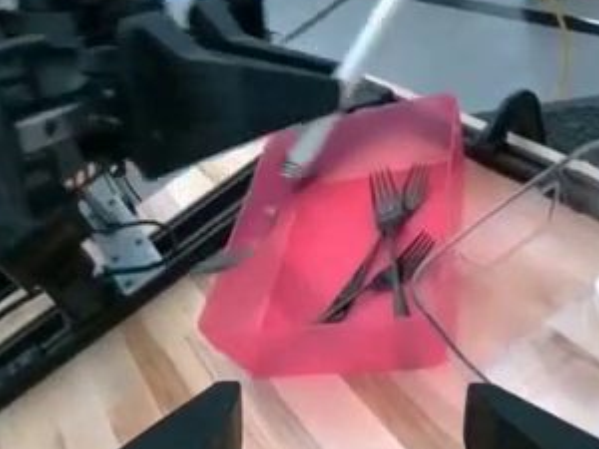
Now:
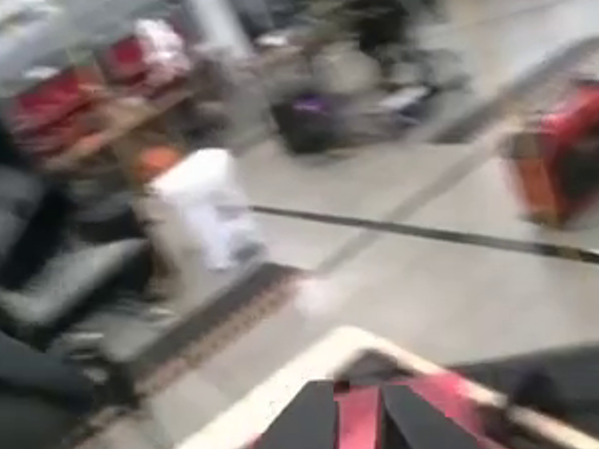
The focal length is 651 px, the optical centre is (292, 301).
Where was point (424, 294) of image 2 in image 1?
[401, 60]
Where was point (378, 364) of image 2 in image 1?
[370, 94]
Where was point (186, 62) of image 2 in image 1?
out of view
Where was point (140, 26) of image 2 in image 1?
out of view
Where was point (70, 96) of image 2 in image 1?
out of view
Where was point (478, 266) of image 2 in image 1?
[460, 32]
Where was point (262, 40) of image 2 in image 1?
out of view
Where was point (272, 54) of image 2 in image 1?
out of view
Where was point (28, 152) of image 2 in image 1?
moved
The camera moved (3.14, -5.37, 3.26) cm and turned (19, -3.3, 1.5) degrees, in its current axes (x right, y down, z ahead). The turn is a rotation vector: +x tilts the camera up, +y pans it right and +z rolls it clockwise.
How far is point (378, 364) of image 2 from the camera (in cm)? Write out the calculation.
Match in image 1: (370, 94)
Lens distortion: small
With the camera's turn undone = (370, 94) rotated by (-19, 3.3, -1.5) degrees = (402, 313)
Shift in y = 313 − 364 = -51 px
Pixels from centre = 313 − 301 = 12 px
Depth = (focal length × move down − pixels from centre × move ahead) / shift = (651 × (-5.37) − 12 × 3.26) / (-51) = (-3495.87 − 39.12) / (-51) = -3534.99 / (-51) = 69.3 cm
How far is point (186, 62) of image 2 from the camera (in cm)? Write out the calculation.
Match in image 1: out of view, so can't triangulate
Depth ≈ 555.7 cm
